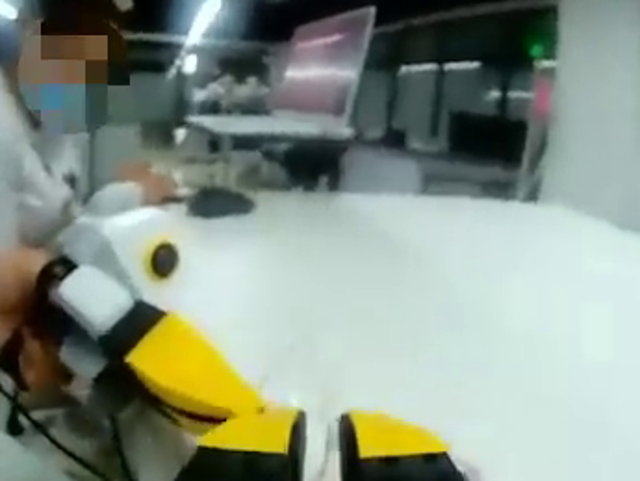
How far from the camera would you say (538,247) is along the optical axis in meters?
0.594

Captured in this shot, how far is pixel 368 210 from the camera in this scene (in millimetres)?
680

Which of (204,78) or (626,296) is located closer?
(626,296)

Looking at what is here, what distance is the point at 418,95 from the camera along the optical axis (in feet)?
13.237

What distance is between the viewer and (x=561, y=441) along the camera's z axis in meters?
0.175

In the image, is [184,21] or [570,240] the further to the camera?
[184,21]

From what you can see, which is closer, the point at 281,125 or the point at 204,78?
the point at 281,125

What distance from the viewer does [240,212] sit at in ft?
1.825

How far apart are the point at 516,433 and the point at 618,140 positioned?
9.505 ft

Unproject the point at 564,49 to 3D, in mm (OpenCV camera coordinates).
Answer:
(1927, -1468, 2369)

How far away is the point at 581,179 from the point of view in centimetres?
242.0

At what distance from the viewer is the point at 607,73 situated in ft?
6.890

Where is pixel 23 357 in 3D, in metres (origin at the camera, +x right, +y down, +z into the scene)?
(-0.151, 0.062, 0.153)

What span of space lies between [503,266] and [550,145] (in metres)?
2.760

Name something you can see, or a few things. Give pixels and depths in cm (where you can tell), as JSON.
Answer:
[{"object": "white table", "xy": [527, 325], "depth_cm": 31.6}, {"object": "seated person", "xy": [8, 158]}]

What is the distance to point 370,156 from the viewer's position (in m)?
2.640

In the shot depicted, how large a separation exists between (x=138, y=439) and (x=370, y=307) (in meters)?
0.218

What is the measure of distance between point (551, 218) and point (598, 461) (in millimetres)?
911
